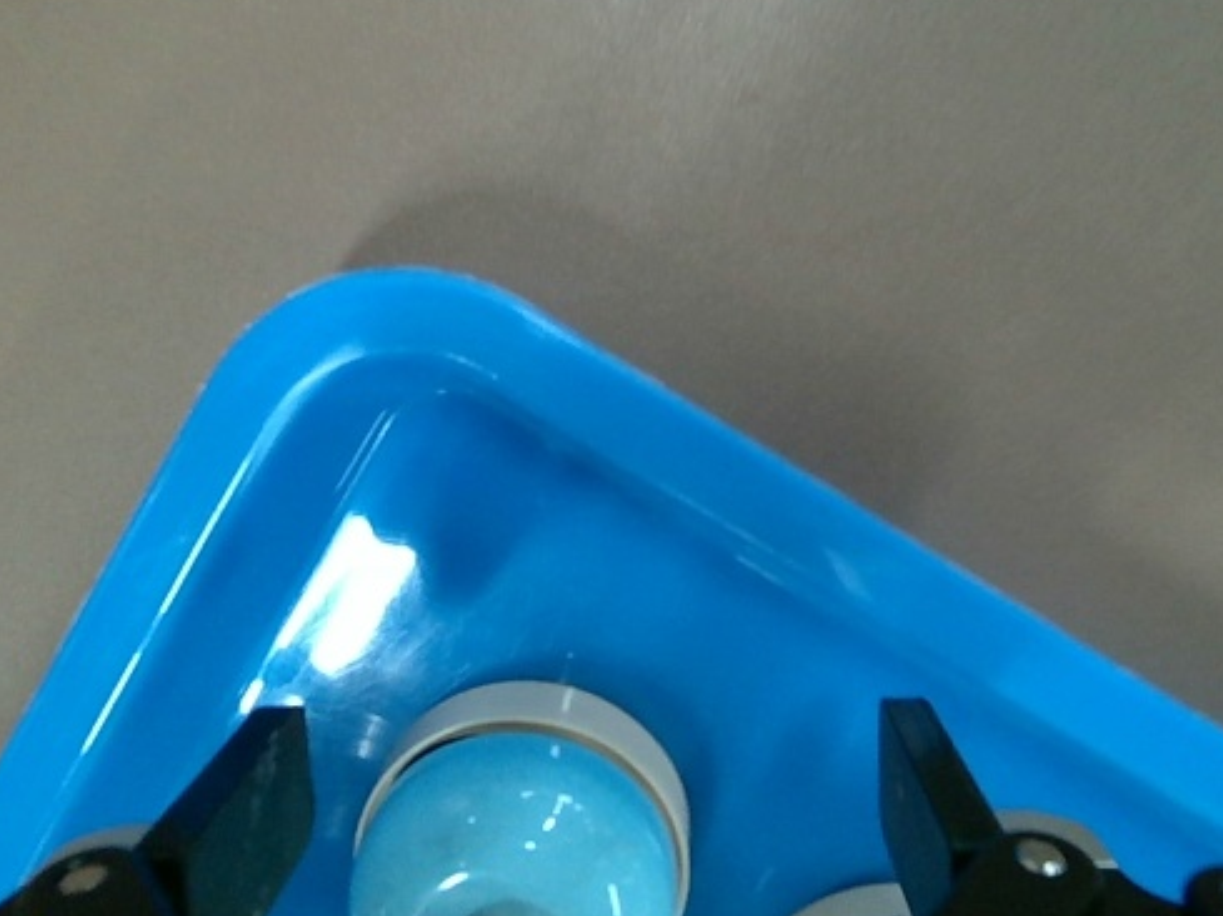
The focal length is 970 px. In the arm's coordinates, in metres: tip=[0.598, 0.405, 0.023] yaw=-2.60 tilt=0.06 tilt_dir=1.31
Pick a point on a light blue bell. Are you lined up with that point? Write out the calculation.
Light blue bell: pixel (526, 852)
Spot straight below the gripper: (607, 649)
Error right in the picture ≈ -0.012 m
Error up in the picture ≈ -0.023 m
Picture right, in the arm's axes = (cos(yaw), sin(yaw)) = (cos(-2.60), sin(-2.60)) = (-0.857, -0.516)
Picture up, in the arm's axes = (-sin(yaw), cos(yaw)) = (0.516, -0.857)
Move = error right · picture right + error up · picture up = -0.012 · (-0.857, -0.516) + (-0.023) · (0.516, -0.857) = (-0.002, 0.026) m
Target = tip + move = (0.598, 0.405) + (-0.002, 0.026) = (0.596, 0.431) m
Distance to move = √((-0.002)² + 0.026²) = 0.026 m
Lined up (within 0.02 m)? 0.026 ≥ 0.02, so no
